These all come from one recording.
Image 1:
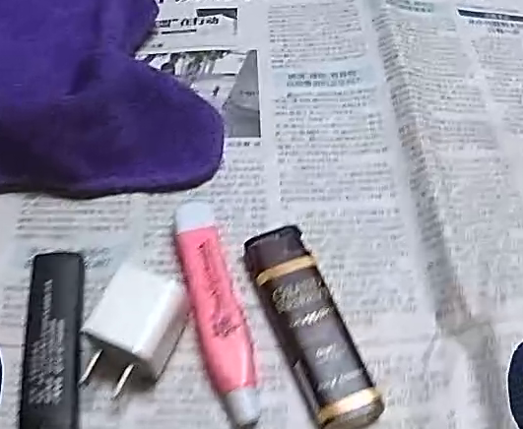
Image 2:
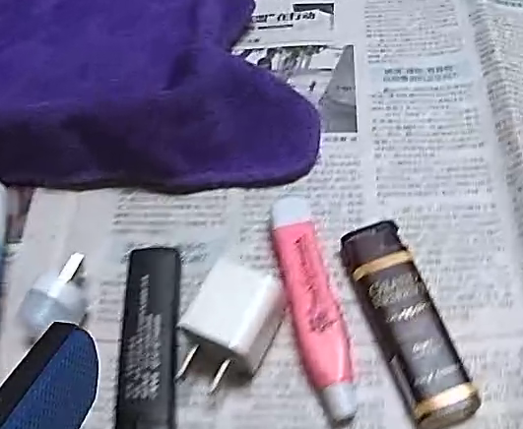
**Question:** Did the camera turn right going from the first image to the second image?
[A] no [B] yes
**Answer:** A

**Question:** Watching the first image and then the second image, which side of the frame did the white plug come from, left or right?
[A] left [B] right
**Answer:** A

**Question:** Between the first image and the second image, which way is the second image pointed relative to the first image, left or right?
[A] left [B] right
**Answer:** A

